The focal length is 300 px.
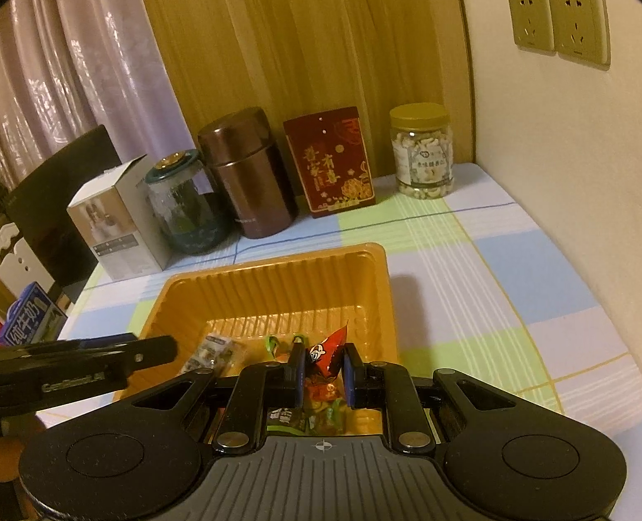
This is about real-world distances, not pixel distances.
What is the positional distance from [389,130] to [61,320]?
1061 millimetres

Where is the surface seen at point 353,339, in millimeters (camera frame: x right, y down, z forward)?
(33, 81, 309)

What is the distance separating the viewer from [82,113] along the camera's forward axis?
1.030 m

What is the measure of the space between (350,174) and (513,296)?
28.4 cm

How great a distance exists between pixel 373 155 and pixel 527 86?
0.973ft

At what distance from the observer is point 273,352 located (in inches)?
11.89

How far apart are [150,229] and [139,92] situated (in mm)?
1074

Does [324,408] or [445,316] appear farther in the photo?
[445,316]

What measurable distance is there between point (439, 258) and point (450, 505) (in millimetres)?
358

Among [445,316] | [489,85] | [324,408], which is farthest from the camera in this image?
[489,85]

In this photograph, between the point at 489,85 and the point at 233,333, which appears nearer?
the point at 233,333

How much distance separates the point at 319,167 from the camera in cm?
44.1

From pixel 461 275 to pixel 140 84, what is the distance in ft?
4.797

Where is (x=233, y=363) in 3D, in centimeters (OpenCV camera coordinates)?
(-9.6, 11.2, 31.7)

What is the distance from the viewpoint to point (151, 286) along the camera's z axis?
0.470 m

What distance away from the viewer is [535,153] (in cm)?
33.8

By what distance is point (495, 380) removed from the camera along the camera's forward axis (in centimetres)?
23.4

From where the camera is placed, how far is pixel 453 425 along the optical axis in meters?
0.064

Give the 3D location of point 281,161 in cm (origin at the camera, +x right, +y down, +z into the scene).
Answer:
(-6.1, -15.5, 46.5)

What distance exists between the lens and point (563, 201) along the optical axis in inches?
11.88

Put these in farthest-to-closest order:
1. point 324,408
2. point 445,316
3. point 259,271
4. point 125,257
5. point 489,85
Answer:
point 125,257
point 489,85
point 259,271
point 445,316
point 324,408

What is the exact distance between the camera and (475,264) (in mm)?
346

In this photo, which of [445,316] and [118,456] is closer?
[118,456]
